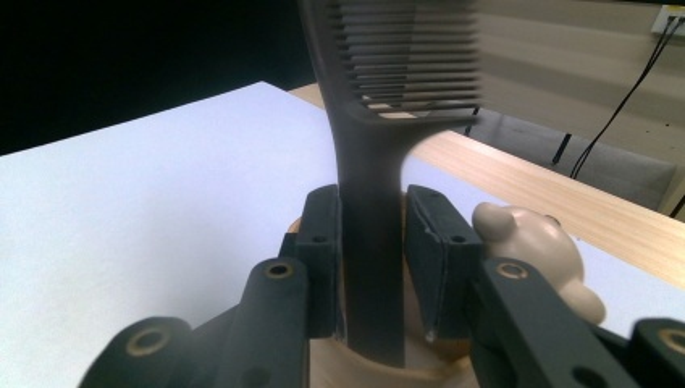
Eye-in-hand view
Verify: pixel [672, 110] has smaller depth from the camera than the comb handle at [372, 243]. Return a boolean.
false
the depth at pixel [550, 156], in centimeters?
It's about 159.6 cm away.
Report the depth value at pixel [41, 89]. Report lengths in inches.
It's about 15.1 in away.
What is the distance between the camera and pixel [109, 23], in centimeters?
It's about 41.5 cm away.
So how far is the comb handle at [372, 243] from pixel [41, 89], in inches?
roughly 18.3 in
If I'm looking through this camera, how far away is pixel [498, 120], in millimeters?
About 1916 mm.
